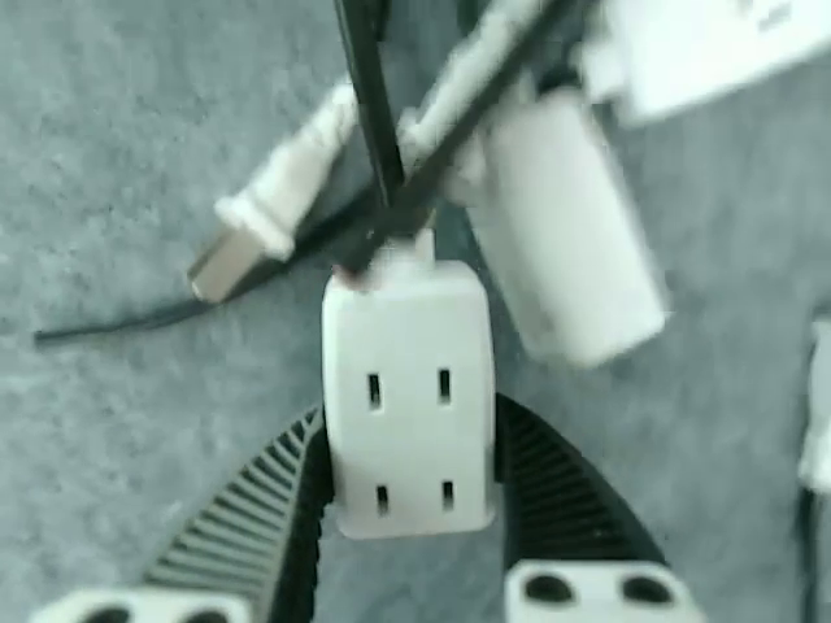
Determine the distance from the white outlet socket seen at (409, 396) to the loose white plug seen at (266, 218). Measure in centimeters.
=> Around 4.0 cm.
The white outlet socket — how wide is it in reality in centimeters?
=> Around 3.0 cm.
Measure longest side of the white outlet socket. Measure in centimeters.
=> Around 5.2 cm.
